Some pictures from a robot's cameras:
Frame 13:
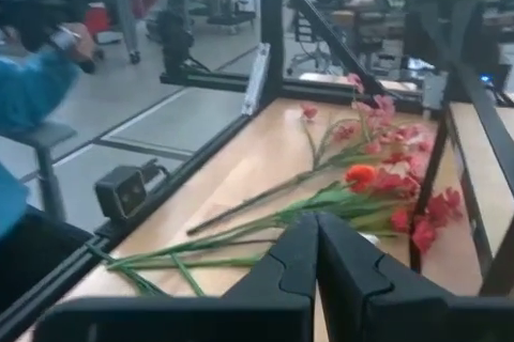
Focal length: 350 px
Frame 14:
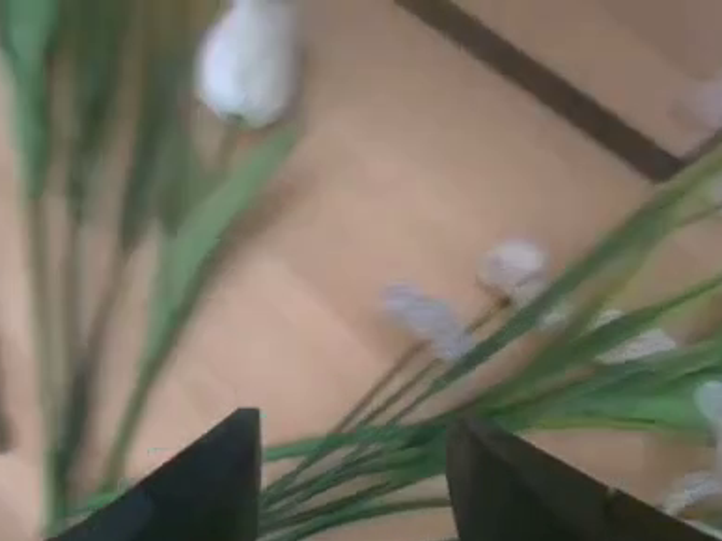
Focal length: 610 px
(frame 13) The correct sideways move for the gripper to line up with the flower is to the right.
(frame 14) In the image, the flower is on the left.
